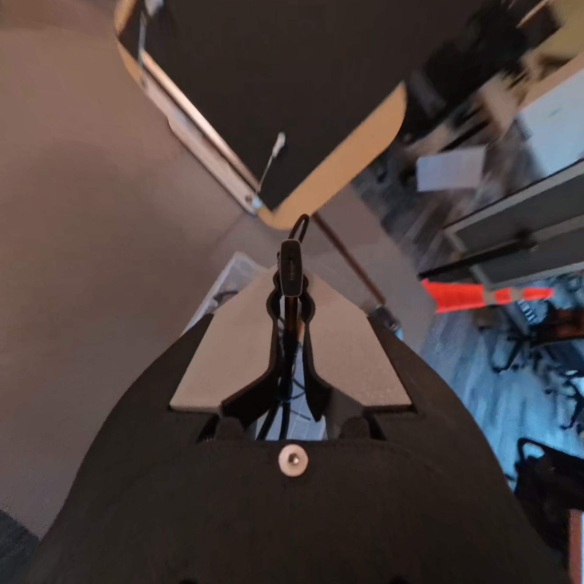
range to the small dark hub @ x=291, y=269	4 in
which nearer the point at x=488, y=406 or the point at x=376, y=390	the point at x=376, y=390
distance camera to the point at x=363, y=165	13 in
camera depth of the point at x=418, y=4	10 in
farther item, the point at x=491, y=383 vs the point at x=495, y=61	the point at x=491, y=383
